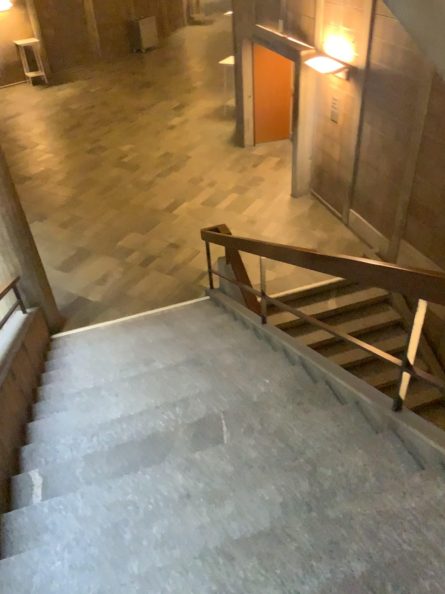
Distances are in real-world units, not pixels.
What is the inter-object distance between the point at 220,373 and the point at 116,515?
5.19 feet

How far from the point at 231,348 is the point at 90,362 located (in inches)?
53.0

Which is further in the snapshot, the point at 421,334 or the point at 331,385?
the point at 331,385

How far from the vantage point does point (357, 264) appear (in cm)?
246

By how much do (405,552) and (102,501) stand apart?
140 cm

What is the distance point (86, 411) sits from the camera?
11.4ft

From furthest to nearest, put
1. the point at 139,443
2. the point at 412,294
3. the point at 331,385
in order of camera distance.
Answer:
1. the point at 331,385
2. the point at 139,443
3. the point at 412,294

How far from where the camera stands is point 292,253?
298cm

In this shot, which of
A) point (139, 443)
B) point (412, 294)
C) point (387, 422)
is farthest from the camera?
point (139, 443)

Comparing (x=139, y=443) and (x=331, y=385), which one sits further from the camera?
(x=331, y=385)

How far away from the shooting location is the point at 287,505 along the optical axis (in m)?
2.11

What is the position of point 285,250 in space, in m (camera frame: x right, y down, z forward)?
(0.40, -0.25, 3.05)

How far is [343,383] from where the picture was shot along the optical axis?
2.94 m

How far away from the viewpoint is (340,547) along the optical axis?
1.82 m

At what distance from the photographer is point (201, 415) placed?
3.08 metres

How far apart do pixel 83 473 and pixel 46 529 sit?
1.40ft

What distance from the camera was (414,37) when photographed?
1.96 metres

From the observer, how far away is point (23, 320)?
4.58 m

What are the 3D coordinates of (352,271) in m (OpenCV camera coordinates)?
(0.66, -0.10, 2.49)

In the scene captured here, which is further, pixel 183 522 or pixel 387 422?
pixel 387 422

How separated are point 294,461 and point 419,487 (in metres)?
0.58

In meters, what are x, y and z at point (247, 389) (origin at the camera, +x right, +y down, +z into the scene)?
(0.18, 0.67, 3.34)

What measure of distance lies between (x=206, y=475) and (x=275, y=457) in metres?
0.36
